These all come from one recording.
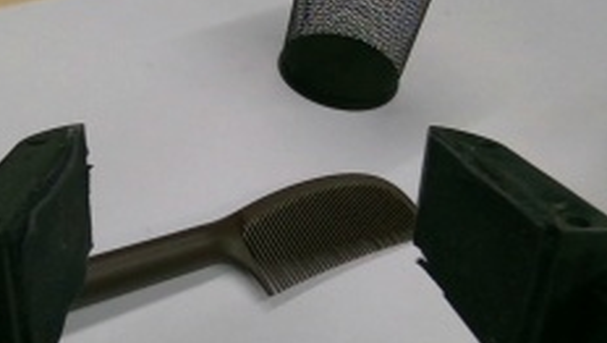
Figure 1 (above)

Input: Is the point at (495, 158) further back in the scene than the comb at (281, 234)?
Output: no
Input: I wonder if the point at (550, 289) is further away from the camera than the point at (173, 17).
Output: no
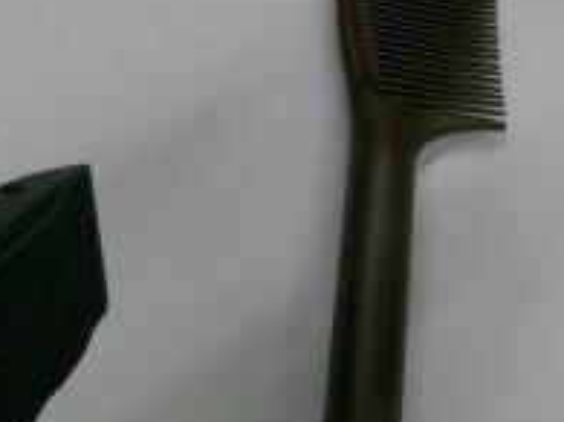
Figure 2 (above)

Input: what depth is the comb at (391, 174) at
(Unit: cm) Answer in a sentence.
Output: The comb at (391, 174) lies at roughly 16.6 cm from the camera.
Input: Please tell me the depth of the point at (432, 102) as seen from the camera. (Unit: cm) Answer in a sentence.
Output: Looking through the camera, the point at (432, 102) is about 17.6 cm away.
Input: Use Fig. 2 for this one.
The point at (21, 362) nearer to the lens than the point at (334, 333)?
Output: yes
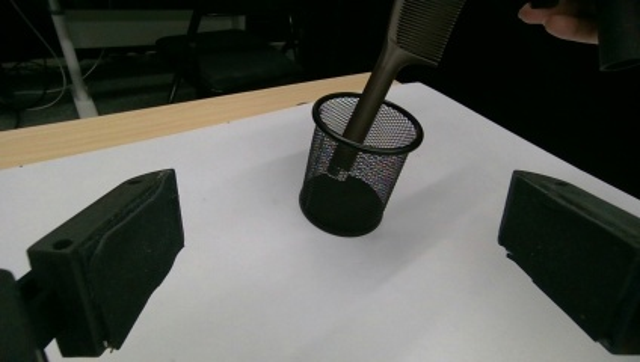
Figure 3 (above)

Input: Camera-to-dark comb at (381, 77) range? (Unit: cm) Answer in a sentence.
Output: The depth of the dark comb at (381, 77) is 25.8 cm.
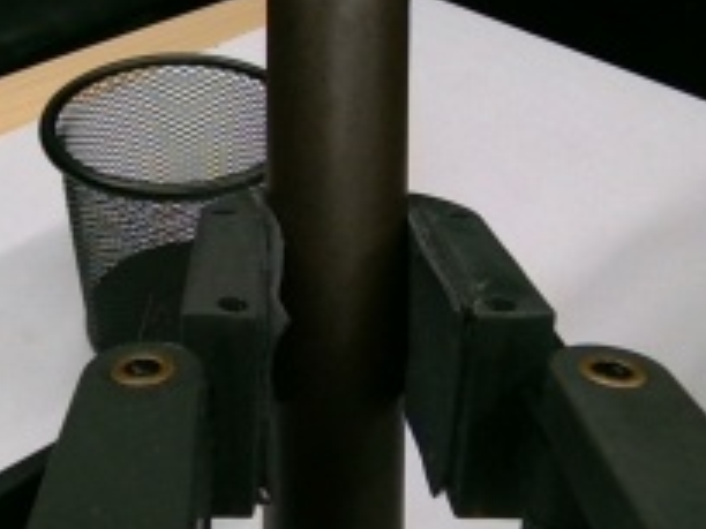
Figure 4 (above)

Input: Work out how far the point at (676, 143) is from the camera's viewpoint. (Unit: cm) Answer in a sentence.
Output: The point at (676, 143) lies at roughly 45.3 cm from the camera.
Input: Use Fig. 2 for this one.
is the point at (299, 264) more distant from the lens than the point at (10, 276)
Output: yes
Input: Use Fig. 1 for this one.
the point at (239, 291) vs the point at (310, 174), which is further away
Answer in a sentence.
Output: From the camera's viewpoint, the farther of the point at (239, 291) and the point at (310, 174) is the point at (310, 174).
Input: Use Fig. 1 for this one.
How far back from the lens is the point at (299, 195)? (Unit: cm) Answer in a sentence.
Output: The estimated depth of the point at (299, 195) from the camera is 29.5 cm.
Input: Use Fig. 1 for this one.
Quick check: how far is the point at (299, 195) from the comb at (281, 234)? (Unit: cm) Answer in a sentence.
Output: The point at (299, 195) and the comb at (281, 234) are 2.8 cm apart.
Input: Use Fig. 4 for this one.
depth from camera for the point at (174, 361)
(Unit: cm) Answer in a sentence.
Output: The camera sees the point at (174, 361) at a depth of 7.2 cm.
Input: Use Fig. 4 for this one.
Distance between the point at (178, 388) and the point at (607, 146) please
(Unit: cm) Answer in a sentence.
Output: The Euclidean distance from the point at (178, 388) to the point at (607, 146) measures 41.6 cm.
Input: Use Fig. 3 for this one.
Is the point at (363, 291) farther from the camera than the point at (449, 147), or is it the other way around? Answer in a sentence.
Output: Of the two, the point at (363, 291) and the point at (449, 147), the farther is the point at (449, 147).
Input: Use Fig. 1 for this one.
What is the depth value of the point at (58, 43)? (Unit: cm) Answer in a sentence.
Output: From where the picture was taken, the point at (58, 43) is about 36.1 cm away.
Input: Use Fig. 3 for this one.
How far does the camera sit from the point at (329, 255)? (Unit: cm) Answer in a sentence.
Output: The point at (329, 255) lies at roughly 27.5 cm from the camera.
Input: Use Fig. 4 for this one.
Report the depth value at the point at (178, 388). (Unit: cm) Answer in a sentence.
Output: The z-distance from the camera to the point at (178, 388) is 6.8 cm.
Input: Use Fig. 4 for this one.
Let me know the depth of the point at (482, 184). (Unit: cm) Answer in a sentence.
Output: The point at (482, 184) appears at a camera distance of 40.3 cm.
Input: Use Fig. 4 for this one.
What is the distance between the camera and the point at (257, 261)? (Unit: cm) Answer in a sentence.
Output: The camera depth at the point at (257, 261) is 8.5 cm.
